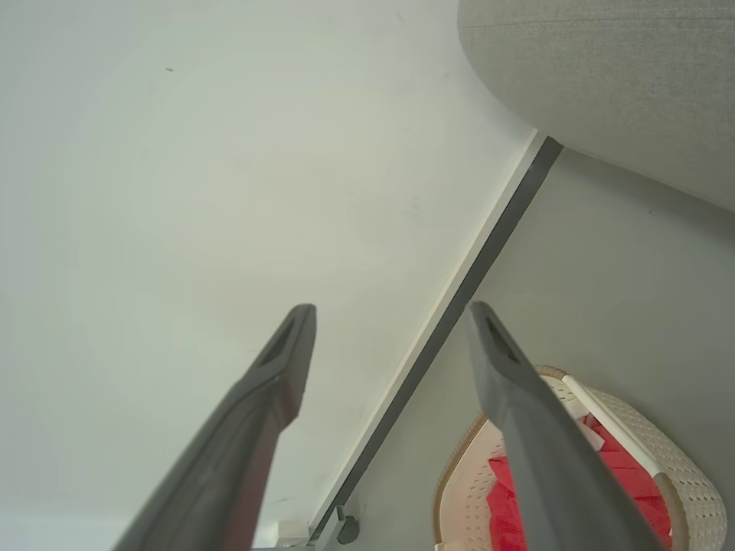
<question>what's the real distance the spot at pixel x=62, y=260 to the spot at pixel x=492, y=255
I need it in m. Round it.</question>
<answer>0.71</answer>
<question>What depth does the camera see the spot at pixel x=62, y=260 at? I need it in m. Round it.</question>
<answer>0.58</answer>
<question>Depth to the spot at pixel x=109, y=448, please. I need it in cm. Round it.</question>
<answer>75</answer>
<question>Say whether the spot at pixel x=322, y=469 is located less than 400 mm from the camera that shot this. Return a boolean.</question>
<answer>False</answer>
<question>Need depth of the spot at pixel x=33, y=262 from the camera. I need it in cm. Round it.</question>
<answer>57</answer>
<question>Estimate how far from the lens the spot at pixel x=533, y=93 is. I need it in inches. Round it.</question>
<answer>14</answer>
